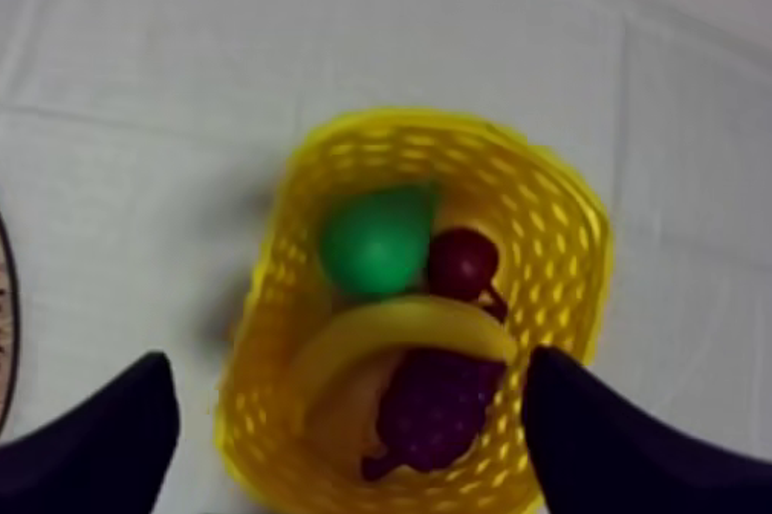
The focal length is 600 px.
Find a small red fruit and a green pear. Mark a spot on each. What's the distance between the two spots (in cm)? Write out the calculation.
Small red fruit: at (462, 260), depth ≈ 34.0 cm
Green pear: at (372, 240), depth ≈ 32.7 cm
Difference across the image ≈ 5.3 cm
Depth difference = 34.0 - 32.7 = 1.3 cm
Distance = √(difference across the image² + depth difference²) = √(5.3² + 1.3²) = 5.5 cm
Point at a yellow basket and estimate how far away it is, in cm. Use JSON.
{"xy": [563, 279], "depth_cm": 33.7}
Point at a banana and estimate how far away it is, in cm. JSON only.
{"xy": [401, 332], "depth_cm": 33.1}
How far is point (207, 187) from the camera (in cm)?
37.7
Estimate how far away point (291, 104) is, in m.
0.39
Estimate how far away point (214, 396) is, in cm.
36.3
